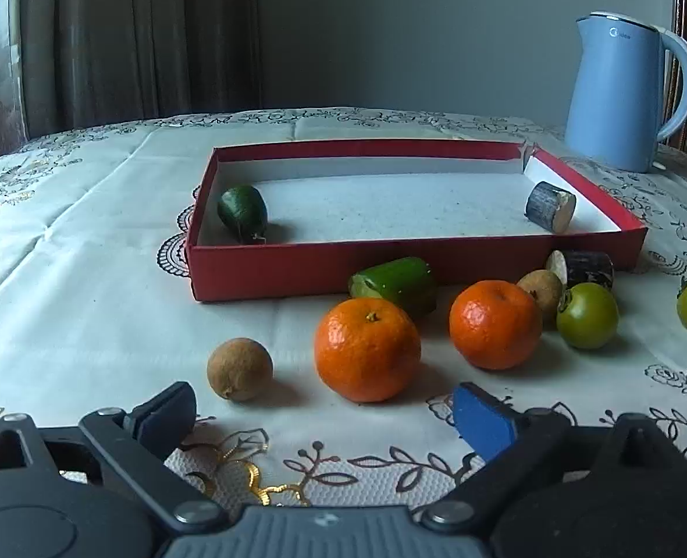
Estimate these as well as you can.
**Question:** Say which is more distant from the camera: point (314,494) or point (369,374).
**Answer:** point (369,374)

**Question:** I want to know how far point (341,428) is from the camera. Report lengths in centimetres. Digits only.
**Answer:** 15.5

**Question:** As seen in the photo, which lies farther from the camera: point (373,29) or point (554,441)?
**Answer:** point (373,29)

